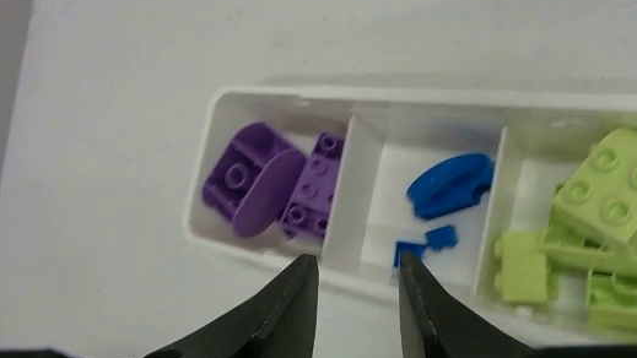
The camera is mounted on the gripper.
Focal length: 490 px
To approach the tiny blue brick at (443, 237) from its side facing toward the gripper, should you come in from the left or right, in the camera's view?
(a) right
(b) left
b

Suppose the tiny blue brick at (443, 237) gets nudged to the right in the picture; would it end up more centred?
(a) no
(b) yes
a

